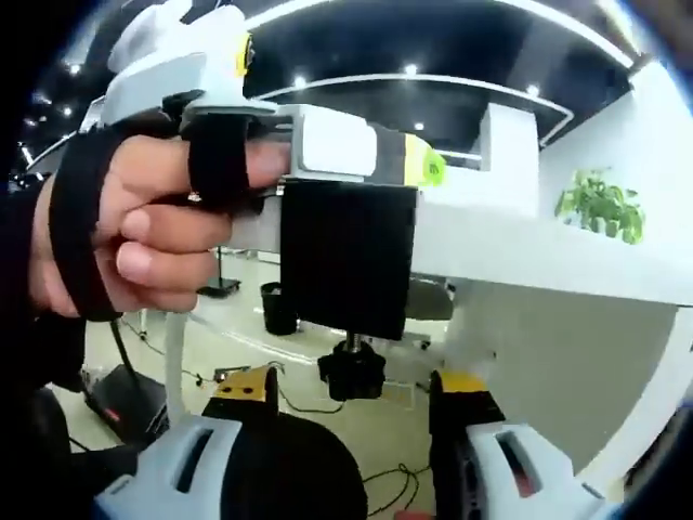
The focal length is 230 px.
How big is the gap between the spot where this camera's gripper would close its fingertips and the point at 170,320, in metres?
0.632

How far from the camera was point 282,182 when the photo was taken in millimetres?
80

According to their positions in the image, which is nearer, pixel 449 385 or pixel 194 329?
pixel 449 385

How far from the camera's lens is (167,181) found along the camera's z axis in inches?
2.12

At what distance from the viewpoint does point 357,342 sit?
0.102 meters

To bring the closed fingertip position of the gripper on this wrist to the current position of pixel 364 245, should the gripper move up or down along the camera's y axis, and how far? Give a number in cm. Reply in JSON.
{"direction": "up", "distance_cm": 6.0}

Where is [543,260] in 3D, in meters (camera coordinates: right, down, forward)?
(0.066, 0.000, 0.061)

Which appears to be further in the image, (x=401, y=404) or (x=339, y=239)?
(x=401, y=404)

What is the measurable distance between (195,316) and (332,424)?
1.283 m

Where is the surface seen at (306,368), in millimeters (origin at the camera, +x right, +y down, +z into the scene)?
(-255, 560, 1065)

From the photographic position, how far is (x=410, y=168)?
98mm

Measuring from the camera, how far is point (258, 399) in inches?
2.78

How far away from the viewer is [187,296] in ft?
0.265

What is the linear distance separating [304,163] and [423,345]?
143.7cm

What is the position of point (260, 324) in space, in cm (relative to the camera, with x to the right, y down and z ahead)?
(-66.6, 44.6, 144.6)

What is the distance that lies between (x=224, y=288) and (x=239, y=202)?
2126mm

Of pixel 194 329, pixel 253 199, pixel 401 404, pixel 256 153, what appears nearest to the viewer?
pixel 256 153

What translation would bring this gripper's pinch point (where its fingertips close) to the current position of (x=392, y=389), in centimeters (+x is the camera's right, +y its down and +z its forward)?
(16.1, 55.9, 82.7)

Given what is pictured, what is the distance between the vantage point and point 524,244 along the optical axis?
6.3 centimetres

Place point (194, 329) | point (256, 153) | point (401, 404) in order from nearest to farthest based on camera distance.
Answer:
point (256, 153) → point (401, 404) → point (194, 329)

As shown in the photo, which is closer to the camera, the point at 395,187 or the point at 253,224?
the point at 395,187

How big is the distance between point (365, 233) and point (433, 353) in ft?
4.555

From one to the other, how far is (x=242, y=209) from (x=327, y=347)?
1.319m

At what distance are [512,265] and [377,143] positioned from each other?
7.2 cm

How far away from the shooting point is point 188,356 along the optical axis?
3.031 ft

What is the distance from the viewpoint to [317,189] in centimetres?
7.8

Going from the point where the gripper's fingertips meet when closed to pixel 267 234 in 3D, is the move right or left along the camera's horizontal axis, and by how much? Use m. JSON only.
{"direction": "left", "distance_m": 0.048}
